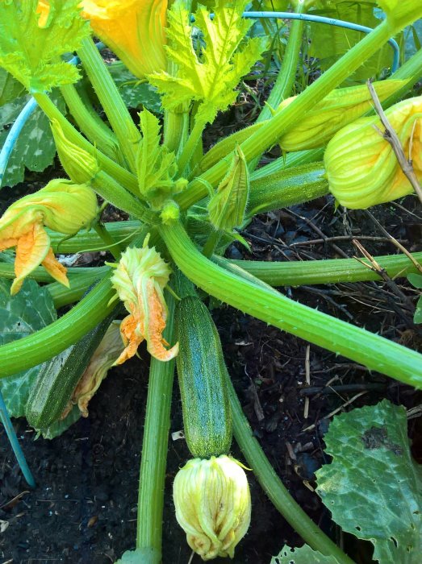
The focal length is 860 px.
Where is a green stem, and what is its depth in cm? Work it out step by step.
Pixel: (156, 452)
Opposite edges: (146, 563), (168, 292)
Size in the image = sqrt((168 - 146)**2 + (563 - 292)**2) = 272 px
True size ~ 24.5 cm
Distance from the camera = focal length * true size / size in the image = 860 * 24.5 / 272 = 77.5 cm
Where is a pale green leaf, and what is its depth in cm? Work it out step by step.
Pixel: (154, 160)
Opposite edges: (147, 109), (156, 202)
Size in the image = sqrt((156 - 147)**2 + (202 - 109)**2) = 93 px
True size ~ 7.7 cm
Distance from the camera = focal length * true size / size in the image = 860 * 7.7 / 93 = 71.2 cm
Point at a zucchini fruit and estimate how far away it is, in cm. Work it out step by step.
Pixel: (202, 380)
Opposite edges: (191, 290), (211, 456)
Size in the image = sqrt((211 - 191)**2 + (456 - 290)**2) = 167 px
True size ~ 14.5 cm
Distance from the camera = focal length * true size / size in the image = 860 * 14.5 / 167 = 74.7 cm
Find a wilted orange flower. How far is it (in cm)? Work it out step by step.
Pixel: (144, 302)
Opposite edges: (145, 239), (150, 354)
Size in the image = sqrt((150 - 145)**2 + (354 - 239)**2) = 115 px
True size ~ 9.2 cm
Distance from the camera = focal length * true size / size in the image = 860 * 9.2 / 115 = 68.8 cm
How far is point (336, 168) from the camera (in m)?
0.679
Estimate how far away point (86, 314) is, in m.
0.739
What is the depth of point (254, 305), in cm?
64.1
